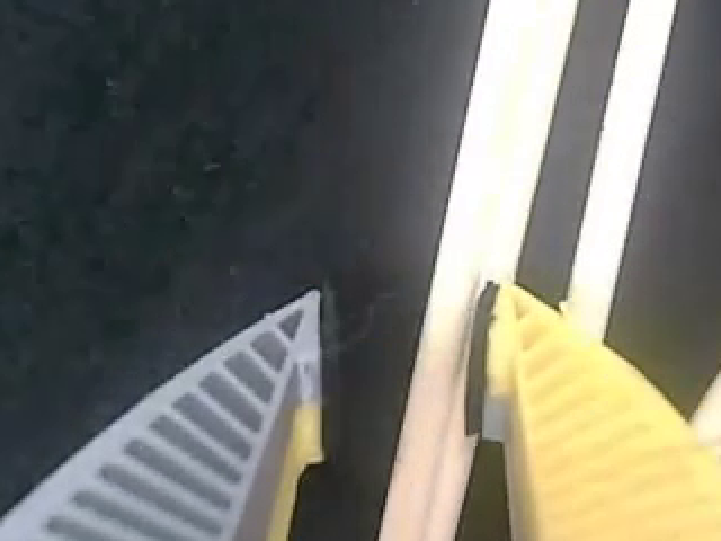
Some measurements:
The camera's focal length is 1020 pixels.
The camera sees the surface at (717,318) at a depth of 133mm.
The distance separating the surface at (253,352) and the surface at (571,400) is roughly 35mm.
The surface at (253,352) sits 115mm from the camera.
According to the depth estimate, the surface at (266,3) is 120mm from the camera.
